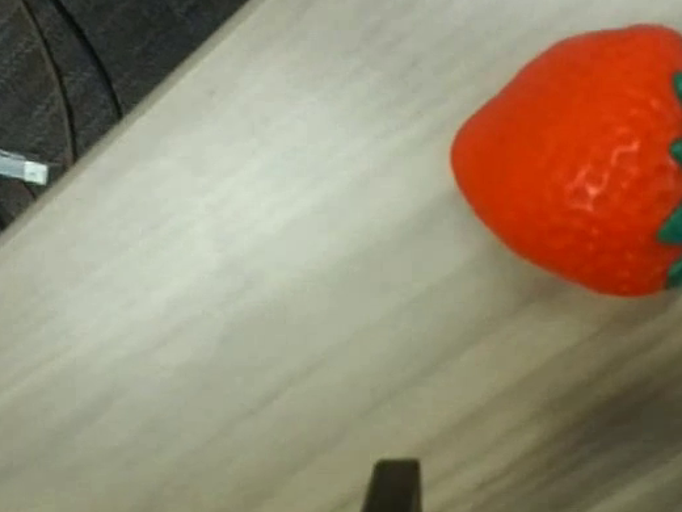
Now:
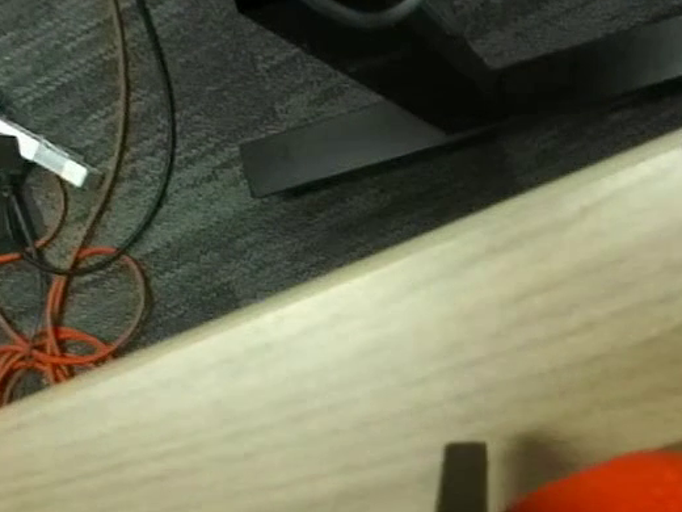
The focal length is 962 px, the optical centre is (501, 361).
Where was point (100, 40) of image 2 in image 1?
[16, 34]
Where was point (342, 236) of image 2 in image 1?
hidden
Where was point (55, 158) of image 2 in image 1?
[13, 163]
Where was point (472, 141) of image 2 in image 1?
hidden
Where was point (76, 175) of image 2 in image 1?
[38, 174]
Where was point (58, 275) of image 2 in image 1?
hidden
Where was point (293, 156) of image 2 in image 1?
hidden
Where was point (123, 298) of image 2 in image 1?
hidden
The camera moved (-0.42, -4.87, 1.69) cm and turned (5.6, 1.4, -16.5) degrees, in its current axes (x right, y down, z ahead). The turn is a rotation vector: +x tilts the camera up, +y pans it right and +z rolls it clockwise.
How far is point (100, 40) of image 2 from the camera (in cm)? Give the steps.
Same point in image 1: (16, 34)
Lens distortion: small
Without the rotation = (16, 34) rotated by (-5.6, -1.4, 16.5) degrees = (101, 9)
Disparity in y = 9 − 40 = -31 px
Pixels from centre = 9 − 361 = -352 px
Depth = (focal length × move down − pixels from centre × move ahead) ÷ disparity = (962 × (-4.87) − (-352) × 1.69) ÷ (-31) = (-4684.94 − (-594.88)) ÷ (-31) = -4090.06 ÷ (-31) = 131.9 cm
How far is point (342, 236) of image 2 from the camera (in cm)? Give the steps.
Same point in image 1: hidden, so can't triangulate
Depth ≈ 128.3 cm
